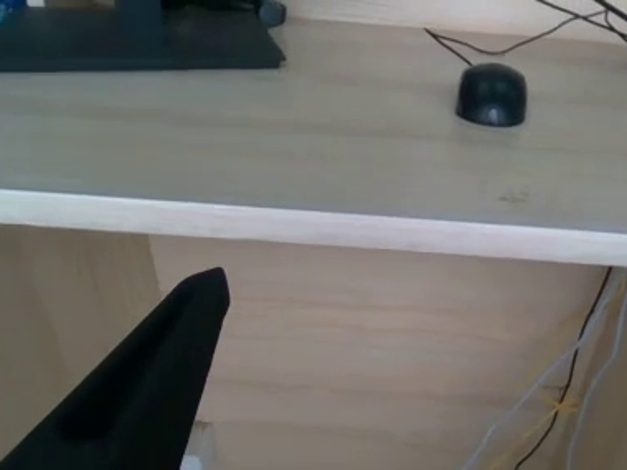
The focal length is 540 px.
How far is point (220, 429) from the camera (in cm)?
105.7
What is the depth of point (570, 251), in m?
0.273
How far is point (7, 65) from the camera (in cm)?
39.5
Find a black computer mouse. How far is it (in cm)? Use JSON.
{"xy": [492, 91], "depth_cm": 37.0}
